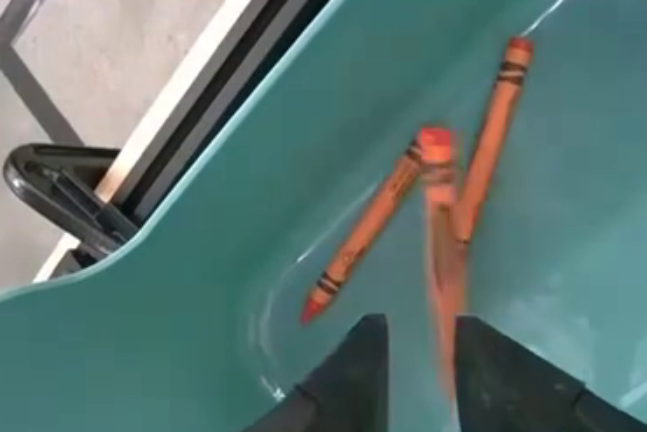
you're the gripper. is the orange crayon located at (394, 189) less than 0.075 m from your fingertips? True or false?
False.
